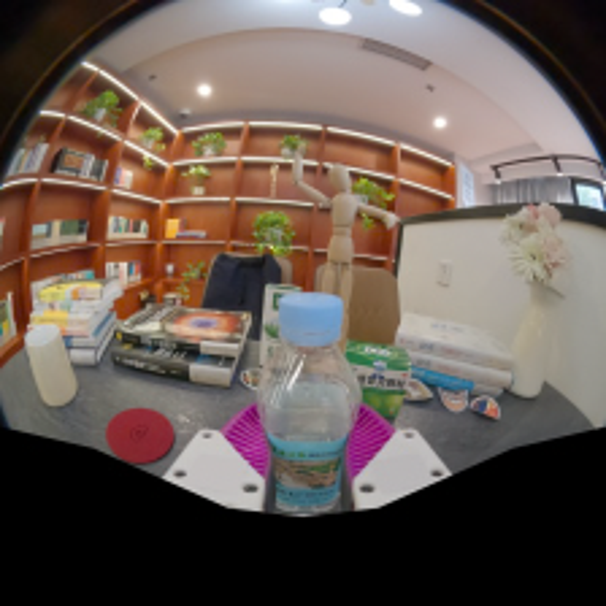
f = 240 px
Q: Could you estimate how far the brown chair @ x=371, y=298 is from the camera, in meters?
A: roughly 1.038 m
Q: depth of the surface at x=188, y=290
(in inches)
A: roughly 86.5 in
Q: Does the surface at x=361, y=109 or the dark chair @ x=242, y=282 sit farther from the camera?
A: the surface at x=361, y=109
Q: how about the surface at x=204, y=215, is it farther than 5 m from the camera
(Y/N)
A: N
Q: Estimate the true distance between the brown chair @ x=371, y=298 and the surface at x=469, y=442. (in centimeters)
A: roughly 87.0 cm
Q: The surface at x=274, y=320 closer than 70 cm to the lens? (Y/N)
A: Y
